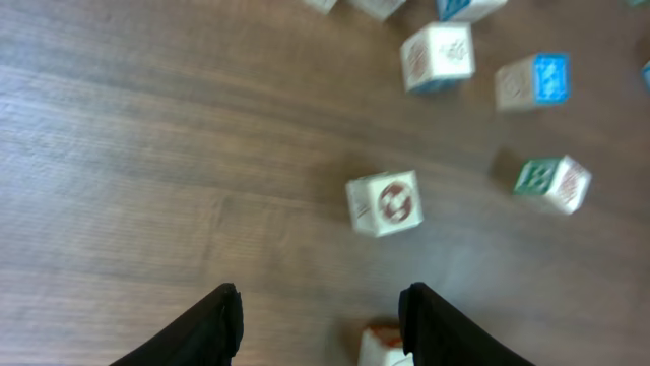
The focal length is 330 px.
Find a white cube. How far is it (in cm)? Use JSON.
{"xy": [531, 82], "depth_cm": 21.5}
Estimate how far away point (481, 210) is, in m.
0.237
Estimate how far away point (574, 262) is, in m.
0.270
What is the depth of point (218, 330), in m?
0.078
